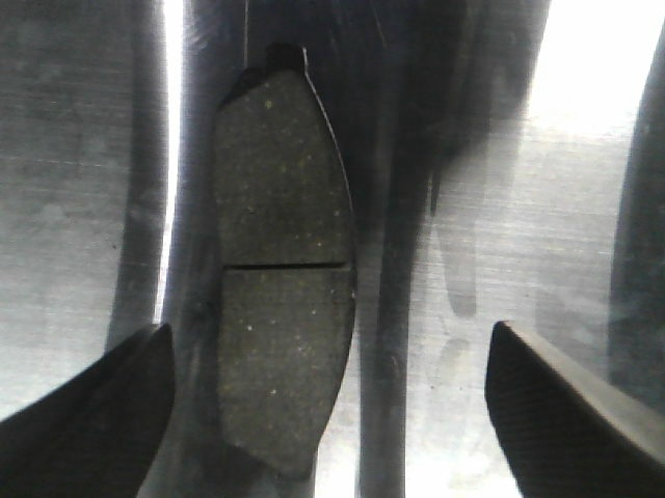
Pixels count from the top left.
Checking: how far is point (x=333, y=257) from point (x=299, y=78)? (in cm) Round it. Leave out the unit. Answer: 5
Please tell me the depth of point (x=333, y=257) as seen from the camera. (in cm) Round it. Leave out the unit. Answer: 13
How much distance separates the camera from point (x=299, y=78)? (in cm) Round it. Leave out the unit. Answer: 13
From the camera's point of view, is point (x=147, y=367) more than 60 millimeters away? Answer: Yes.
